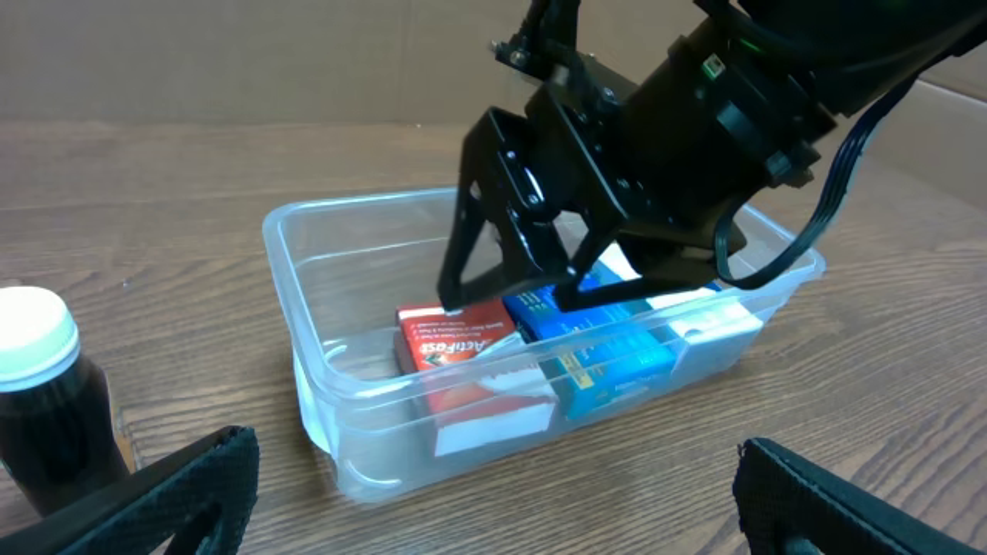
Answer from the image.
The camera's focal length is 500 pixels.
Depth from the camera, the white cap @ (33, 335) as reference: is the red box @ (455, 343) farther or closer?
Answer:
farther
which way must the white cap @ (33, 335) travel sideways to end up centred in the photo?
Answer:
right
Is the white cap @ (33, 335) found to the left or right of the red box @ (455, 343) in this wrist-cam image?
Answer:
left
